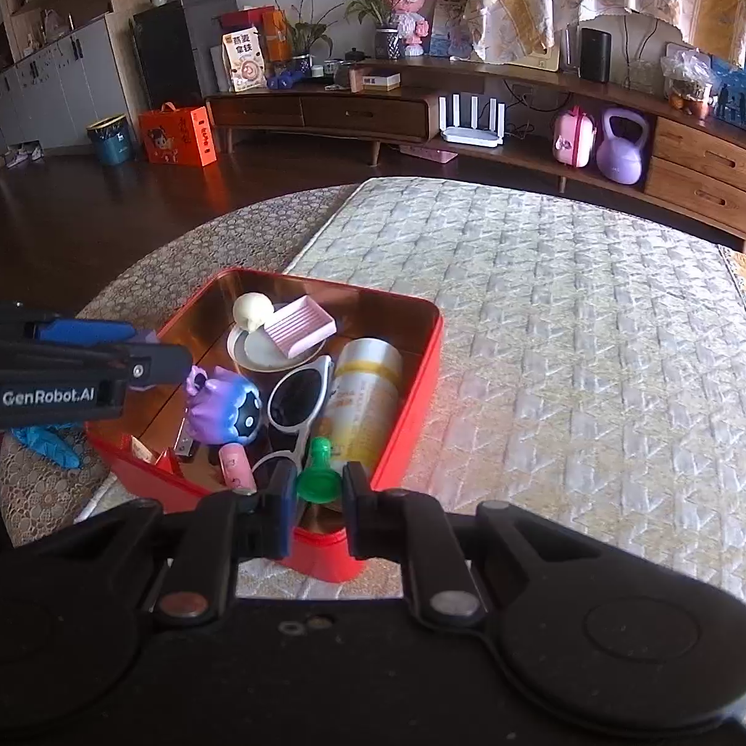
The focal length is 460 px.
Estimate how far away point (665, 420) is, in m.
0.277
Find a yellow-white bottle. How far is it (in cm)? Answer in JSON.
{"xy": [368, 394], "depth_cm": 26.6}
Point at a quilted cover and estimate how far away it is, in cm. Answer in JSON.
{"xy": [578, 345], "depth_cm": 34.3}
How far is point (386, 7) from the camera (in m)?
1.458
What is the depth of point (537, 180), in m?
1.571
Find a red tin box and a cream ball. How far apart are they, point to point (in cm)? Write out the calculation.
Red tin box: at (417, 376), depth ≈ 25.7 cm
Cream ball: at (254, 311), depth ≈ 33.7 cm
Gap in the image plane ≈ 11.4 cm
Depth gap = 33.7 − 25.7 = 8.0 cm
Distance = √(gap in the image plane² + depth gap²) = √(11.4² + 8.0²) = 13.9 cm
